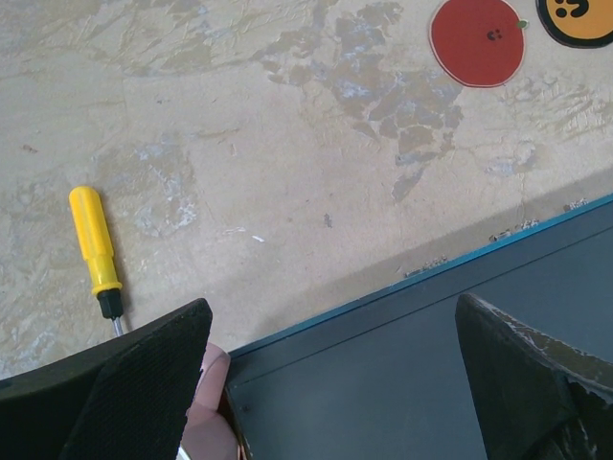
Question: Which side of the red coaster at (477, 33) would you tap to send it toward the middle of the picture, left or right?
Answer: Right.

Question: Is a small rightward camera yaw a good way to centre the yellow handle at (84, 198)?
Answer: No.

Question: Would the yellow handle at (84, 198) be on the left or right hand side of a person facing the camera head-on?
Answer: Right.

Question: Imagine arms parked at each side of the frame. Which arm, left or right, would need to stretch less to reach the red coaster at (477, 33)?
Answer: Right.

